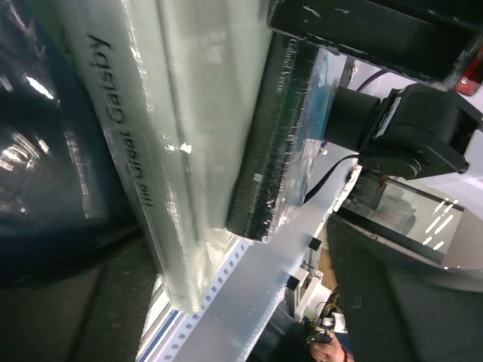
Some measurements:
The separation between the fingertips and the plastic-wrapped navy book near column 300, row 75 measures 8 cm.
